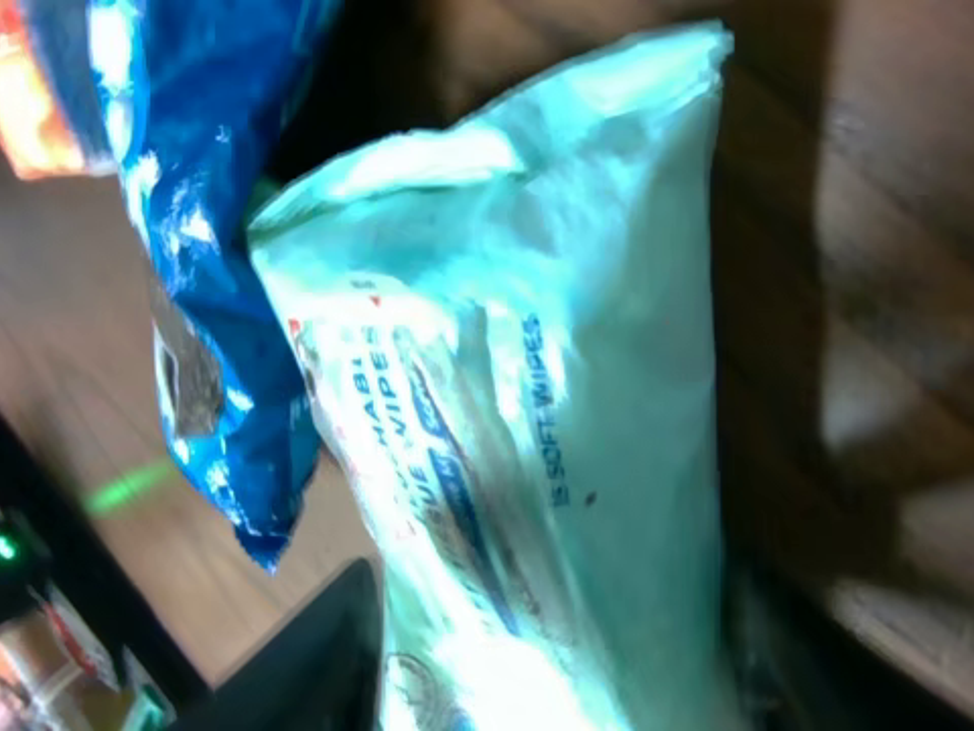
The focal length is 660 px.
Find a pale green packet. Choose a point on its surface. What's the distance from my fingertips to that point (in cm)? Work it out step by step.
Where the fingertips would meet: pixel (532, 604), depth ~ 9.5 cm
Pale green packet: pixel (483, 267), depth ~ 6.8 cm
Ahead = object depth - fingertip depth = 6.8 - 9.5 = -2.7 cm
Right of the fingertips ~ -0.5 cm
Down from the fingertips ~ -4.5 cm
Distance = sqrt(ahead**2 + right**2 + down**2) = sqrt((-2.7)**2 + (-0.5)**2 + (-4.5)**2) = 5.3 cm
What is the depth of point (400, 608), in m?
0.086
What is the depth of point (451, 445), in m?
0.073
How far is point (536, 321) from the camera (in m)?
0.066
